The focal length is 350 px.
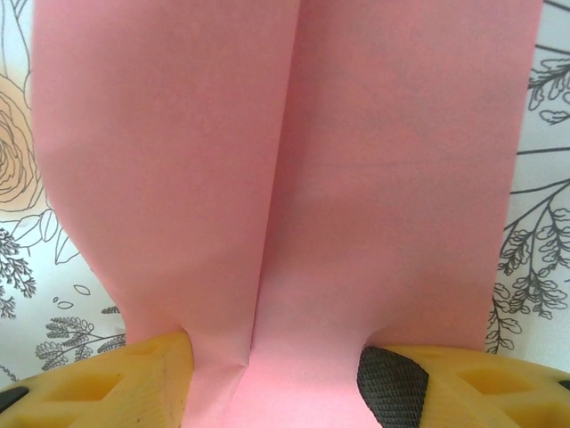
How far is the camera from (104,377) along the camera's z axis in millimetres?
69

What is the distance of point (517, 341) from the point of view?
76 mm

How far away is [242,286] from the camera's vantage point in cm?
8.7

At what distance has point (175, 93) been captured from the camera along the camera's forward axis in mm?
73

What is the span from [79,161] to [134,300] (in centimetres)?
3.8

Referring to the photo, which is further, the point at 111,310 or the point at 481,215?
the point at 111,310

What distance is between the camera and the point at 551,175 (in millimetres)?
64

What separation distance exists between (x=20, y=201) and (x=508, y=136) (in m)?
0.119

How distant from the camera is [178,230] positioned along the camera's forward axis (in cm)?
8.4

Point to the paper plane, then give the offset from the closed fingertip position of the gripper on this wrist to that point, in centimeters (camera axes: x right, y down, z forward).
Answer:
(285, 178), offset (-0.2, -4.3, -1.8)

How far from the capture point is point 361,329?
0.277 ft

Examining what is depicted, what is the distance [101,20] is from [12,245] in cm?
7.2

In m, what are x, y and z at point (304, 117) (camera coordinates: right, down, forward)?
(0.003, -0.019, 0.070)

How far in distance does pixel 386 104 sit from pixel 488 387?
0.201 feet

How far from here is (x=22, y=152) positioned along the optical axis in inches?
3.51

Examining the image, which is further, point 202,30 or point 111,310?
point 111,310

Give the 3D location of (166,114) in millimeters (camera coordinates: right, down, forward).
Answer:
(-26, -22, 75)
